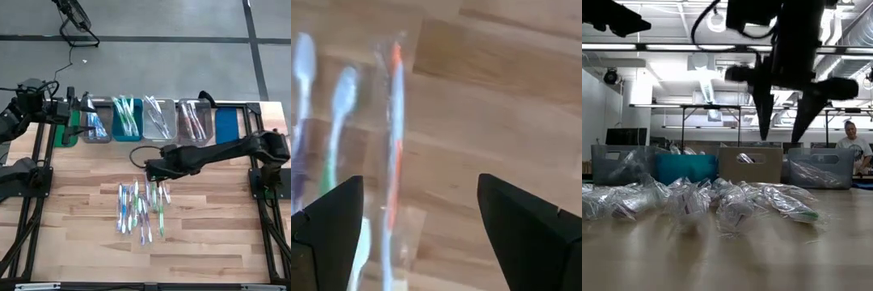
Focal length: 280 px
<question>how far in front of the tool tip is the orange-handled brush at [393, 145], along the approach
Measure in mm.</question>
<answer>75 millimetres</answer>
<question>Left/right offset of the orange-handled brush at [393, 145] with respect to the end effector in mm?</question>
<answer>left by 14 millimetres</answer>
